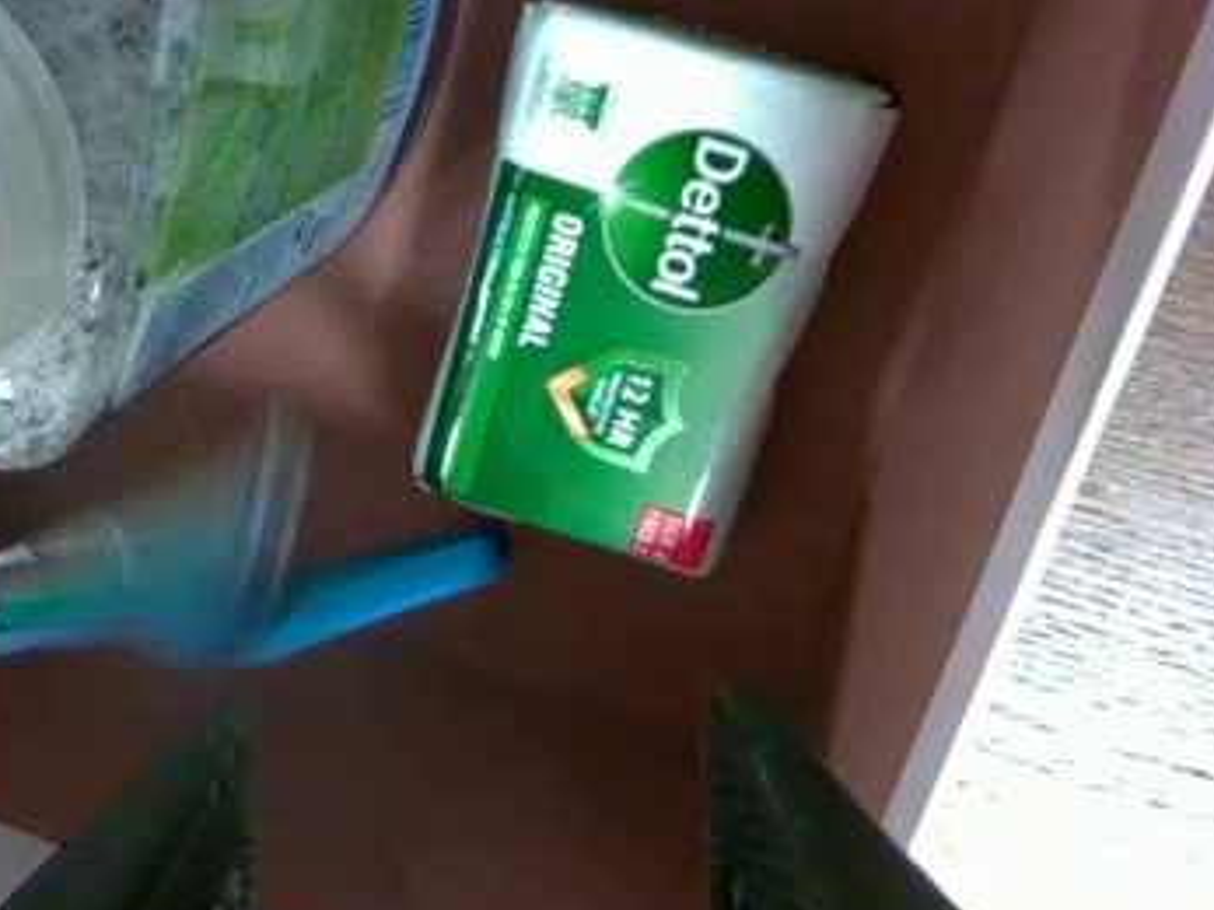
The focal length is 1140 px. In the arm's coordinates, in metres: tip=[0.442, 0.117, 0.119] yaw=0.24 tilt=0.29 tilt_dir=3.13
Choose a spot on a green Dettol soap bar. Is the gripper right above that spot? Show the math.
Green Dettol soap bar: at (687, 152)
Where the gripper would land: (620, 357)
Offset right in the image ≈ 0.008 m
Offset up in the image ≈ 0.033 m
Image right, in the arm's axes = (cos(yaw), sin(yaw)) = (cos(0.24), sin(0.24)) = (0.971, 0.238)
Image up, in the arm's axes = (-sin(yaw), cos(yaw)) = (-0.238, 0.971)
Move = offset right · image right + offset up · image up = 0.008 · (0.971, 0.238) + 0.033 · (-0.238, 0.971) = (0.000, 0.034) m
New position = tip + move = (0.442, 0.117) + (0.000, 0.034) = (0.442, 0.151) m
Length of the move = √(0.000² + 0.034²) = 0.034 m
Lined up (within 0.02 m)? 0.034 ≥ 0.02, so no
